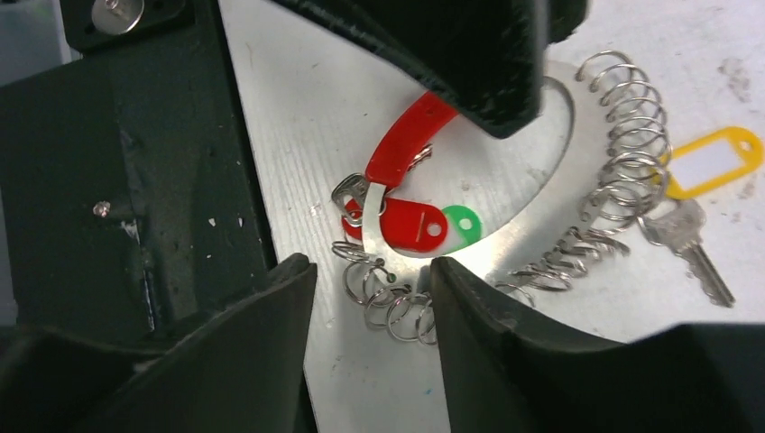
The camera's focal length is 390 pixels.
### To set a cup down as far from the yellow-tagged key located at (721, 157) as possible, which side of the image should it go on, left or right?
Left

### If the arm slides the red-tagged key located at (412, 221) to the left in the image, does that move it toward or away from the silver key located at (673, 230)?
Away from

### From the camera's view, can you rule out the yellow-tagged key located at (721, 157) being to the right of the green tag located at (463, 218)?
No

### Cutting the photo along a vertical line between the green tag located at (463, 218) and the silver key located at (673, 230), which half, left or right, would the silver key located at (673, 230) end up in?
Right

